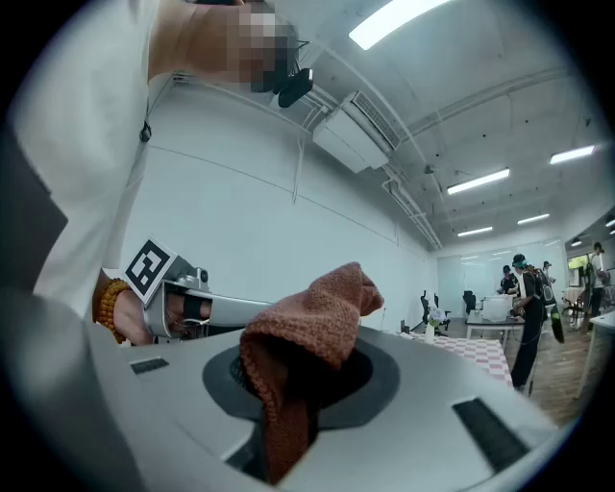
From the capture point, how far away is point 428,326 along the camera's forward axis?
0.821m

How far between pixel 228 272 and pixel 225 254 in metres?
0.143

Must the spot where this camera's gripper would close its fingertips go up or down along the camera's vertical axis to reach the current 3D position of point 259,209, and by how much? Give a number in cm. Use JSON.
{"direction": "up", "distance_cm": 36.6}

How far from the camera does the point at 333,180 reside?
1819 mm

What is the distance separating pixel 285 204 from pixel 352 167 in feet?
3.688

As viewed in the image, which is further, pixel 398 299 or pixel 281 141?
pixel 398 299

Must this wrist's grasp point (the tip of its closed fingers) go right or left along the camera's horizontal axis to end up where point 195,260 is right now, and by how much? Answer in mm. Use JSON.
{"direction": "left", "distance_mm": 809}

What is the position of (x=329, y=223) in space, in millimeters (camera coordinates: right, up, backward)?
(253, 254, -1660)

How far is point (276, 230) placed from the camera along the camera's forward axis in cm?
129.3

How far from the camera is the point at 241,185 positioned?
3.806 ft

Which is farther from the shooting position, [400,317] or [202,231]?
[400,317]

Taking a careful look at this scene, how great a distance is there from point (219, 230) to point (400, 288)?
3.164 meters

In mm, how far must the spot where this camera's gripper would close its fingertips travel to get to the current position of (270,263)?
1165

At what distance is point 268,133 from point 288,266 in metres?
1.489

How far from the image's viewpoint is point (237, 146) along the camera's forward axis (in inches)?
45.87

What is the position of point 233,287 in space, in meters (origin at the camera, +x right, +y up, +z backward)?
(-0.576, -0.331, -1.028)

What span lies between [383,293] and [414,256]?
194.6cm

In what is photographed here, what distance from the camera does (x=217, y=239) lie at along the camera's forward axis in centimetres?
101.1

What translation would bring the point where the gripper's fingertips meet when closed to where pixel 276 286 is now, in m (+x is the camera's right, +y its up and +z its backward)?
(-0.265, -0.312, -1.116)

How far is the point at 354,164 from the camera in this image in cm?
173.4

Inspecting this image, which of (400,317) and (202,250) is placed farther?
(400,317)

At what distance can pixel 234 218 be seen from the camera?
1.103 m

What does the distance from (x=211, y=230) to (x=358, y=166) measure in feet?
6.167

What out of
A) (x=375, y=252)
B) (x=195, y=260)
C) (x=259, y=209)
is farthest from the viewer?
(x=375, y=252)

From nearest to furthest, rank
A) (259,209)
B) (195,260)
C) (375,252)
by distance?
(195,260) → (259,209) → (375,252)

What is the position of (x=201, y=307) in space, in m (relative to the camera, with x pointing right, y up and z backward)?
(-0.120, -0.071, -0.135)

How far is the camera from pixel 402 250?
280.3cm
